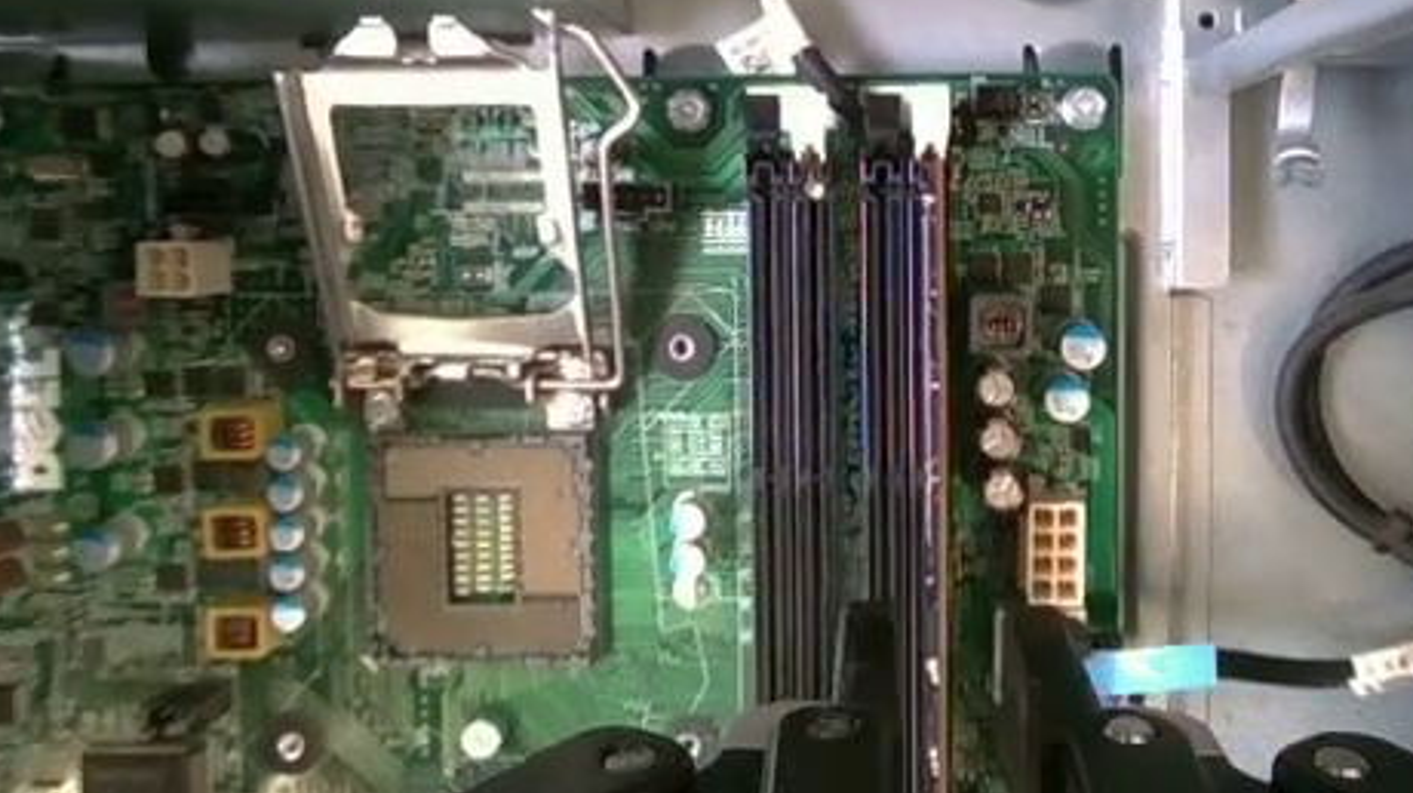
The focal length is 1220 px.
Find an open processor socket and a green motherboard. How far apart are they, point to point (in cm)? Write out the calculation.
Open processor socket: pixel (486, 545), depth: about 22.4 cm
Green motherboard: pixel (689, 348), depth: about 22.3 cm
Offset across the image: about 5.3 cm
Depth offset = 22.4 - 22.3 = 0.1 cm
Straight-line distance = sqrt(offset across the image^2 + depth offset^2) = sqrt(5.3^2 + 0.1^2) = 5.3 cm
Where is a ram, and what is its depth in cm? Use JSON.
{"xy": [932, 441], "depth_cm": 19.9}
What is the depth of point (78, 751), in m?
0.227
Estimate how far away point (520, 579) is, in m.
0.225
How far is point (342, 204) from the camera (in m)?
0.210
